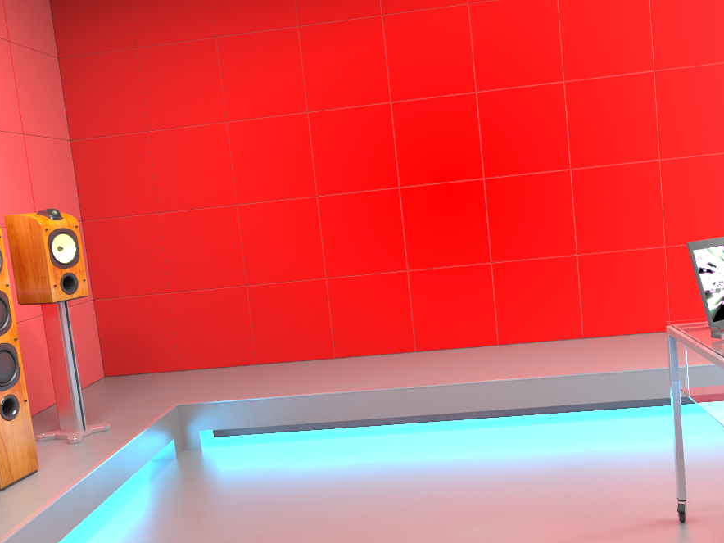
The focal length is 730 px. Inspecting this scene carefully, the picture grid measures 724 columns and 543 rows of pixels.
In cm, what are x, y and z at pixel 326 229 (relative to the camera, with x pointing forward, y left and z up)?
(440, 21, 25)

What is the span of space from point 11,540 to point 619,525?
2.02 meters

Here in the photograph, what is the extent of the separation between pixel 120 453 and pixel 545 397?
1.99 meters

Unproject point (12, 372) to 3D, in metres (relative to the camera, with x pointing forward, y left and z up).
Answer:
(2.86, 1.36, -0.39)

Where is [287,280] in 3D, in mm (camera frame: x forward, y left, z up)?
(4461, 454, -55)

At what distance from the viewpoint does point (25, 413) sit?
115 inches

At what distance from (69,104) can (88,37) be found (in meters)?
0.42

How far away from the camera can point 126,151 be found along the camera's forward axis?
449 centimetres

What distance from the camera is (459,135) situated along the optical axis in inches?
167

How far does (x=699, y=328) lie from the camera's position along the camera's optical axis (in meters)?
2.26

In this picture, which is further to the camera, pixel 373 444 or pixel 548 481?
pixel 373 444

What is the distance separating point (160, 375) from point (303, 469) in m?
1.57

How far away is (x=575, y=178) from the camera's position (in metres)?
4.19

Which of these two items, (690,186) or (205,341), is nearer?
(690,186)

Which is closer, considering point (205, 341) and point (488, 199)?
point (488, 199)

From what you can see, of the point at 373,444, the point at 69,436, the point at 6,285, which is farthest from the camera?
the point at 373,444

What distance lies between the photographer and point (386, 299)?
173 inches

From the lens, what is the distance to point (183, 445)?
3801mm

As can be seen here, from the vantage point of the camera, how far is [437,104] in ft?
13.9

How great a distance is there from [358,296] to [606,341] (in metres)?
1.47

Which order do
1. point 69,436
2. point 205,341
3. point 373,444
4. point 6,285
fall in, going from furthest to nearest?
1. point 205,341
2. point 373,444
3. point 69,436
4. point 6,285

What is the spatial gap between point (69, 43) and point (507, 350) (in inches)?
127

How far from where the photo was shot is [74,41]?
4.45 meters
